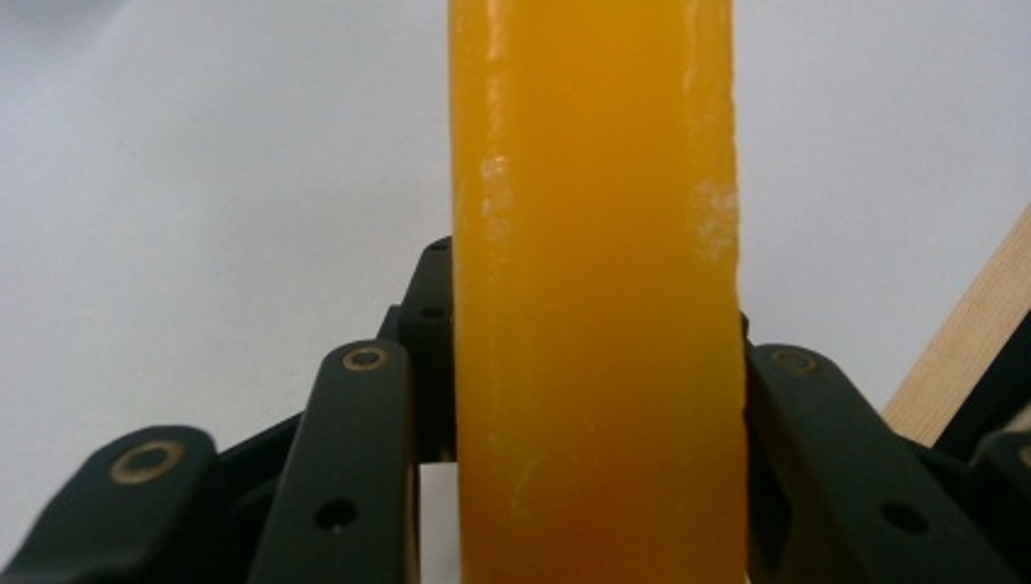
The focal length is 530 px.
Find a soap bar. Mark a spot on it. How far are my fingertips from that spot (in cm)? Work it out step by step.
Where the fingertips would meet: pixel (539, 269), depth ≈ 10.8 cm
Soap bar: pixel (599, 361), depth ≈ 6.9 cm
Forward = object depth - fingertip depth = 6.9 - 10.8 = -3.9 cm
Right of the fingertips ≈ 0.6 cm
Down from the fingertips ≈ 1.4 cm
Distance = √(forward² + right² + down²) = √((-3.9)² + 0.6² + 1.4²) = 4.2 cm
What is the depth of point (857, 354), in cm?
15.2
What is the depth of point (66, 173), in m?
0.147
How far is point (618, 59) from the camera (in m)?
0.068
